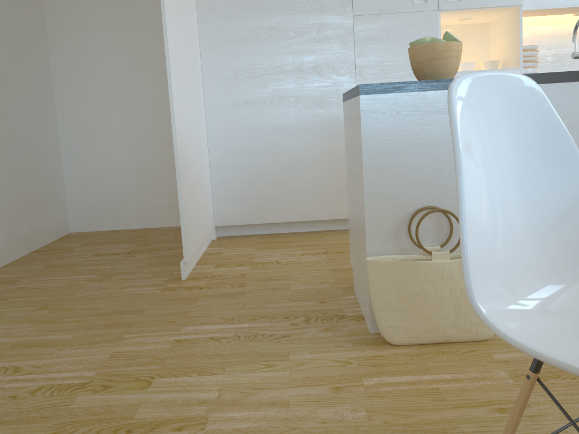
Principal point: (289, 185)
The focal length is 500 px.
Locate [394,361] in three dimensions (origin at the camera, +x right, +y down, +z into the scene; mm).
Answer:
(358, 600, 1699)

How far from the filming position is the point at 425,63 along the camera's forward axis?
1.90 m

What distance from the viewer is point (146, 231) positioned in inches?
165

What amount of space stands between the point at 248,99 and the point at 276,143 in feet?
1.24

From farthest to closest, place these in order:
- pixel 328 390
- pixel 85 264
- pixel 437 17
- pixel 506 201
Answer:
pixel 437 17 → pixel 85 264 → pixel 328 390 → pixel 506 201

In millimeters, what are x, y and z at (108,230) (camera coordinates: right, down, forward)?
(-1563, 393, 4331)

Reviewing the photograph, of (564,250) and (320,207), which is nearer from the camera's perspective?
(564,250)

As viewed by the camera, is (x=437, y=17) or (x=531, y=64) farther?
(x=531, y=64)

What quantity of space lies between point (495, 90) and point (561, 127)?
18cm

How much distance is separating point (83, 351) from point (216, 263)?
47.6 inches

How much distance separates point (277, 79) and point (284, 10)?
0.48 metres

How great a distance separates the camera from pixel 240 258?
124 inches

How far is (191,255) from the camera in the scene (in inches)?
113

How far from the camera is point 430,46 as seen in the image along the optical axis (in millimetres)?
1876

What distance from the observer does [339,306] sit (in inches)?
88.0

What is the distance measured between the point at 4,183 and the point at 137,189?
1.09 metres

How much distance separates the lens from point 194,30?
3411 millimetres

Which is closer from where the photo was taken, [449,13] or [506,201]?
[506,201]

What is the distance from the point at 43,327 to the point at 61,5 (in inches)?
116

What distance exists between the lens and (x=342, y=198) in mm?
3691

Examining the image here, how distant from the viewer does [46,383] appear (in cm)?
170

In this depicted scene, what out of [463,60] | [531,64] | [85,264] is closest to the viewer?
[85,264]

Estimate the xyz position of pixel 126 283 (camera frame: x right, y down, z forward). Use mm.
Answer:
(-903, 544, 2780)
